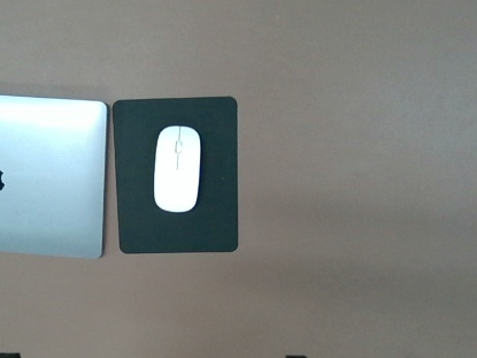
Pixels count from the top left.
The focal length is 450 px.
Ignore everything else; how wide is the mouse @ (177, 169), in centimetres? about 5.9 centimetres
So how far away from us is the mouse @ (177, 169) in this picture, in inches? about 23.0 inches
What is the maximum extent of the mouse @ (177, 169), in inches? about 4.4 inches
